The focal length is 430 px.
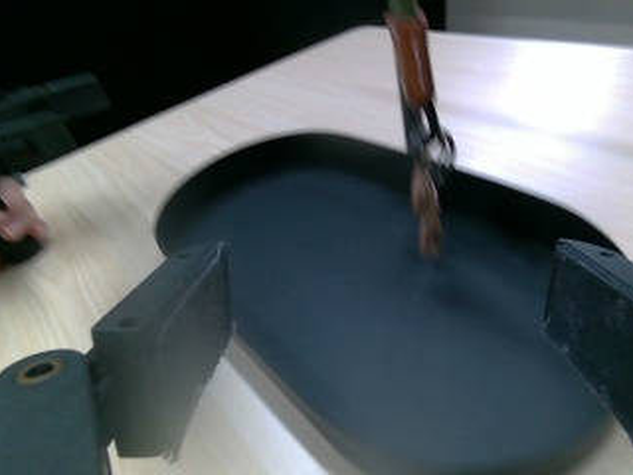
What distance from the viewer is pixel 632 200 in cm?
24.1

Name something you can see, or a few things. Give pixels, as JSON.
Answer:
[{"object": "keychain", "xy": [418, 119]}]

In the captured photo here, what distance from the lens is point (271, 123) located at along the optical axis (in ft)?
1.469

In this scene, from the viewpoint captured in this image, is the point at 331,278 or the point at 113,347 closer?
the point at 113,347

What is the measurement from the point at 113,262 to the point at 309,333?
0.556ft

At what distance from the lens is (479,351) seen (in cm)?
18.8

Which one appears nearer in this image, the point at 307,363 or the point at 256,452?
the point at 256,452

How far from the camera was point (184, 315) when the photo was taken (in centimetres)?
7.7

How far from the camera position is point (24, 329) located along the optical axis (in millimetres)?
276

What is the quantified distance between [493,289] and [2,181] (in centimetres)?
32.1

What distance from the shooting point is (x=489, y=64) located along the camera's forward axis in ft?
1.480

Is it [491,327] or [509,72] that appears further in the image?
[509,72]

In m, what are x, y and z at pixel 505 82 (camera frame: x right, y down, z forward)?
(0.185, -0.152, 0.406)

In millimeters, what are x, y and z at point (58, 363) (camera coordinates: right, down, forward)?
(-37, 18, 64)

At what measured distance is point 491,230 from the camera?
0.797ft

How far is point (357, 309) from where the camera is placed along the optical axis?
225 millimetres

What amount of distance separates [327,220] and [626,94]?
0.903ft

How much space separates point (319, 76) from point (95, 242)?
330 mm
